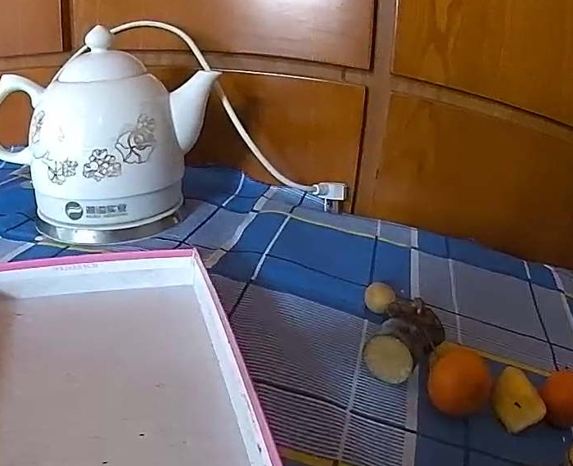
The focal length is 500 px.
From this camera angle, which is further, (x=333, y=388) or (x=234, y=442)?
(x=333, y=388)

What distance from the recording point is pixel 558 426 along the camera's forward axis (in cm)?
29.9

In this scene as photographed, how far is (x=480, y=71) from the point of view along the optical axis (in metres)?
0.516

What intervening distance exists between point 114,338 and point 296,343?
0.121 meters

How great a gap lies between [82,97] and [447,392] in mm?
364

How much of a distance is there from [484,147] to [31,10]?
58.3 cm

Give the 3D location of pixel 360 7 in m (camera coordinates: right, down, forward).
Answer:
(0.093, -0.250, 0.517)

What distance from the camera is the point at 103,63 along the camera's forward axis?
0.419 metres

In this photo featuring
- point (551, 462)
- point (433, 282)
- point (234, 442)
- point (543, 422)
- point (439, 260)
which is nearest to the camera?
point (234, 442)

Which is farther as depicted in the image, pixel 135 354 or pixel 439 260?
pixel 439 260

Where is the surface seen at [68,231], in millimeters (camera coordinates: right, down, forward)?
(-197, -6, 431)

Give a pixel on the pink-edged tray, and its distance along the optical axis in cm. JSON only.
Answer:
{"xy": [85, 436], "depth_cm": 22.6}

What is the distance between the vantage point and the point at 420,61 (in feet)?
1.732

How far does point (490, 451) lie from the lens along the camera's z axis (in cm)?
27.1

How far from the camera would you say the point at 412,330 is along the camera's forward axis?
316 mm

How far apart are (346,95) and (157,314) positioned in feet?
1.145

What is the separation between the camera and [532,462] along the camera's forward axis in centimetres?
26.7

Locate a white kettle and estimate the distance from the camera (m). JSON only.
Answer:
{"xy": [106, 141], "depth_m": 0.405}

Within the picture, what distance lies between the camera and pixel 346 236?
1.684 ft
